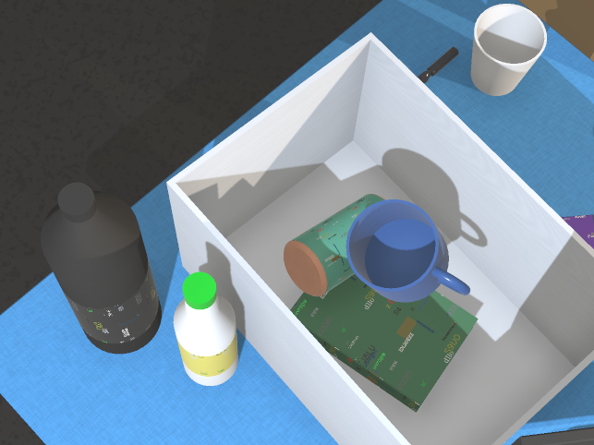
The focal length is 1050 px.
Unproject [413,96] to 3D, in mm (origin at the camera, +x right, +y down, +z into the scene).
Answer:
(117, -127, 1056)

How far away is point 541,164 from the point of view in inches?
49.25

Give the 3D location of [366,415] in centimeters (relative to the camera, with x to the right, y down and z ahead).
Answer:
(6.2, 17.2, 93.1)

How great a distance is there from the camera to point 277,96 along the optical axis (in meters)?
1.276

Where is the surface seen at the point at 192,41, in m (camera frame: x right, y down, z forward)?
(-0.202, -0.352, 2.043)

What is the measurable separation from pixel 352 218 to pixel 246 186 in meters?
0.118

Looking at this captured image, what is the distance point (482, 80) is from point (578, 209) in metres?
0.191

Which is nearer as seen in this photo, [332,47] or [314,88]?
[314,88]

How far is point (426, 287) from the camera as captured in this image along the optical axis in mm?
1034

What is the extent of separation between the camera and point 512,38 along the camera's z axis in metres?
1.273

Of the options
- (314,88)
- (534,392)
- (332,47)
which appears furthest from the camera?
(332,47)

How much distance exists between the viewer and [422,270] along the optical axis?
1.076 meters

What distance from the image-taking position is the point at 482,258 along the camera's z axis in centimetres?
116.7

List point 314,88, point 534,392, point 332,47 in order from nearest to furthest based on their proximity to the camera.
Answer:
point 314,88 → point 534,392 → point 332,47

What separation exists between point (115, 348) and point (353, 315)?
0.257 m

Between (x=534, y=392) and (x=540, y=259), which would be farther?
(x=534, y=392)

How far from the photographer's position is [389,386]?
1.109 m

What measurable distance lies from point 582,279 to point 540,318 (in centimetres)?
14.0

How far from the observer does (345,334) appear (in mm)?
1124

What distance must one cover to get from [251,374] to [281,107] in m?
0.302

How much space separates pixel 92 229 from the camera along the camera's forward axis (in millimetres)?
897

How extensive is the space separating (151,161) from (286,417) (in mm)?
914
